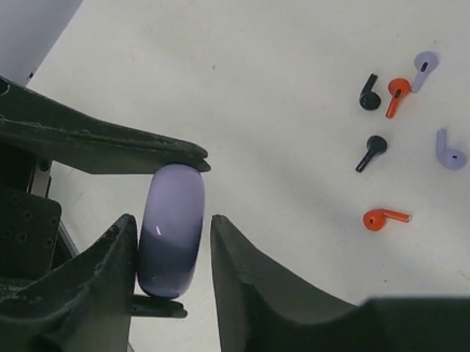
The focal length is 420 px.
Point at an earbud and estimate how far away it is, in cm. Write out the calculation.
Pixel: (451, 158)
Endpoints: (437, 139), (460, 168)
Size in pixels = sqrt((460 - 437)^2 + (168 - 139)^2) = 37 px
True size: about 2.7 cm
Distance = focal length * true size / size in pixels = 420 * 2.7 / 37 = 30.6 cm
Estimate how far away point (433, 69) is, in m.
0.327
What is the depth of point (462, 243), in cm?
29.1
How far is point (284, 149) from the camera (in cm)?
38.6
